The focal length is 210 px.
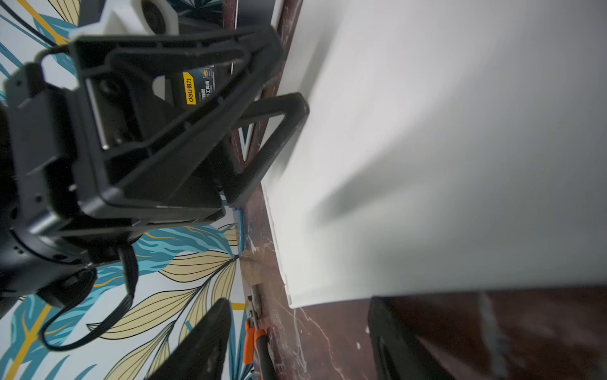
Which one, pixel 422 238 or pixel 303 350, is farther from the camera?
pixel 303 350

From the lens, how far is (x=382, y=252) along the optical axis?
90mm

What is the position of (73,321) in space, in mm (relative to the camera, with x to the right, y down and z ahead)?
(-491, 274, 464)

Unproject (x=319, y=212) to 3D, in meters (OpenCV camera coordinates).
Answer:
(0.013, 0.016, 0.138)

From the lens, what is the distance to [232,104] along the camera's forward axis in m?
0.081

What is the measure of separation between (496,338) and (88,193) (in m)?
0.128

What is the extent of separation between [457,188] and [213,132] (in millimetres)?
84

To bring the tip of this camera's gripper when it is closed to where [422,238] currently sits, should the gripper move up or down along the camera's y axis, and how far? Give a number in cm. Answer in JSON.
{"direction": "up", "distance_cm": 3.4}

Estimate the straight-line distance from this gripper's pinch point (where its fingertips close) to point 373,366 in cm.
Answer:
4.7

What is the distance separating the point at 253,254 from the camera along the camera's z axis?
1.229ft

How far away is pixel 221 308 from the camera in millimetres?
85

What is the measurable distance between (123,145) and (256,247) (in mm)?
285

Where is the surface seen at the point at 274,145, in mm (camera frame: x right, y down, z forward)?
(-15, -24, 134)

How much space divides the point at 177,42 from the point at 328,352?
0.182 m

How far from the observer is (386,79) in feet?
0.262

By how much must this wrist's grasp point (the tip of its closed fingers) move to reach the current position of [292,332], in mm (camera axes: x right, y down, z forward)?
(-6, 84, 115)

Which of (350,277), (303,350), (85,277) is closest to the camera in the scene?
(350,277)

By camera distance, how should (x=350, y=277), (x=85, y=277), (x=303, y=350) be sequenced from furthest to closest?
(x=303, y=350) → (x=85, y=277) → (x=350, y=277)

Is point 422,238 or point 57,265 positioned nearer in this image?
point 422,238

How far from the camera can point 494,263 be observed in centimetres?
5.5

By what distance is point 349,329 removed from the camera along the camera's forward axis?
118 millimetres

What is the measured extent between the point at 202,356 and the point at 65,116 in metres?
0.093

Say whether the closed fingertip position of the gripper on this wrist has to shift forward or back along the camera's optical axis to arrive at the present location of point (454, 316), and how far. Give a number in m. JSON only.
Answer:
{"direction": "back", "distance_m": 0.030}

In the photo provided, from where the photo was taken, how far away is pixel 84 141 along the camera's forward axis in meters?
0.074

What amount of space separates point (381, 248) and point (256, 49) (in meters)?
0.090

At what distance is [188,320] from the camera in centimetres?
53.4

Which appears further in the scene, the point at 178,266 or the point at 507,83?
the point at 178,266
